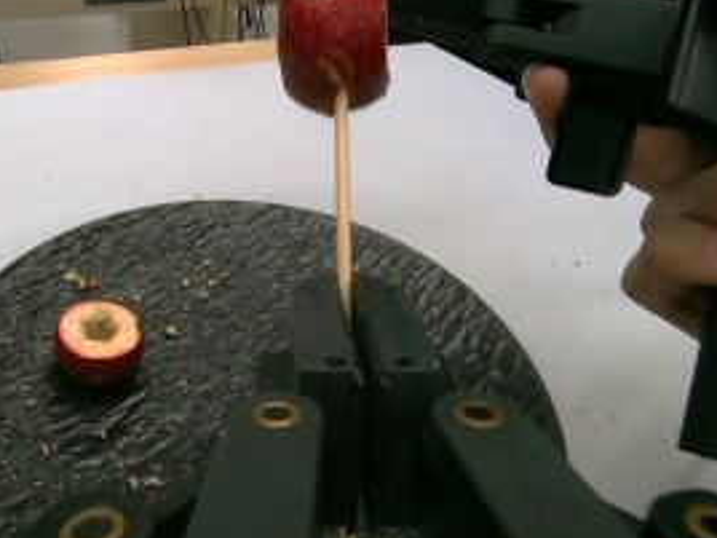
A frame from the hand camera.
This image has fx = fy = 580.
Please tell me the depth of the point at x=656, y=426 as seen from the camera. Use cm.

24.8 cm.

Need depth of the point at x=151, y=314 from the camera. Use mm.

217 mm.

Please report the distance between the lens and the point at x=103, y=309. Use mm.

190 mm.

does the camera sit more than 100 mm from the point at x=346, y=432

No.

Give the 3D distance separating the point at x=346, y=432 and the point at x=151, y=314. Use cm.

15.9 cm.

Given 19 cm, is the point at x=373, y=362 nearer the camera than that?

Yes.

